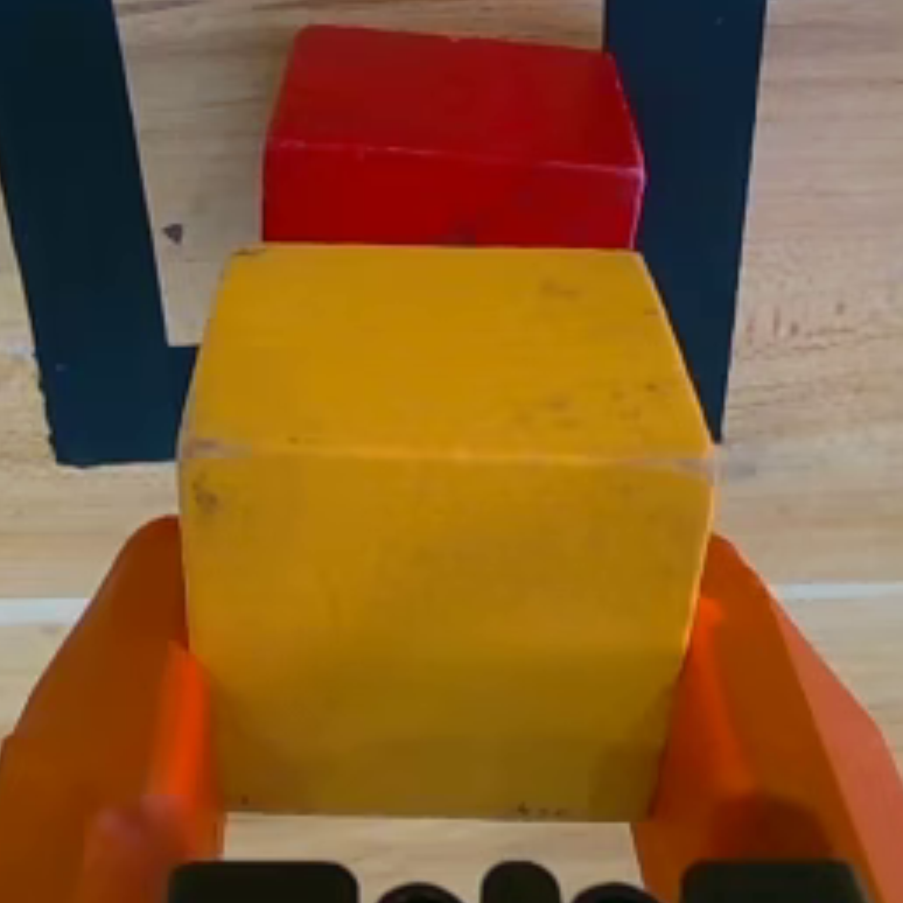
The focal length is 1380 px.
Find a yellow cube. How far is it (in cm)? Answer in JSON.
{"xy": [439, 512], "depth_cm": 11.1}
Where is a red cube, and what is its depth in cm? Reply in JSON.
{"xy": [456, 141], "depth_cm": 14.4}
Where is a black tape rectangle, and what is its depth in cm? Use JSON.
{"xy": [29, 148], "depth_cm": 18.6}
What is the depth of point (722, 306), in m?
0.194
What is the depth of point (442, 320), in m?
0.122
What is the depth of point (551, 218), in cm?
14.4
